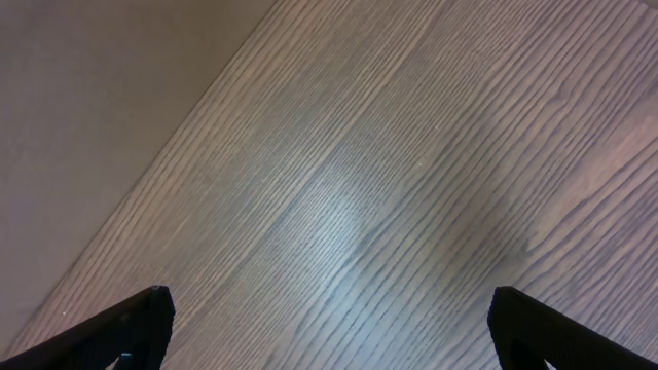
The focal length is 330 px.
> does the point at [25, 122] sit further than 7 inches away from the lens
Yes
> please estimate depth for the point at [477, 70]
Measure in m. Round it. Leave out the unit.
0.34
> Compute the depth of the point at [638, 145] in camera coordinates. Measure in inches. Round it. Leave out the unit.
12
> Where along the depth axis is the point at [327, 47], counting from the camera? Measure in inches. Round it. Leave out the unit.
15
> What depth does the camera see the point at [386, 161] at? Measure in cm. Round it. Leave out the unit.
35
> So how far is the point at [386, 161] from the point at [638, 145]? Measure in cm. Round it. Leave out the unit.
23
